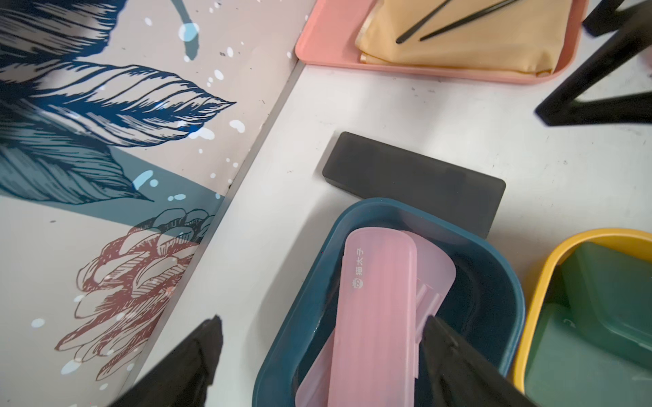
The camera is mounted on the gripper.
Relative to where the hand is now, is the dark teal plastic tub @ (508, 281) left or right? Answer in JSON.

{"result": "right"}

Would the gripper have to move left or right to meet the pink pencil cases @ (377, 299)? Answer in JSON.

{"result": "right"}

Would the pink pencil cases @ (377, 299) remain out ahead of the end effector after it moves 20cm forward? Answer in JSON.

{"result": false}

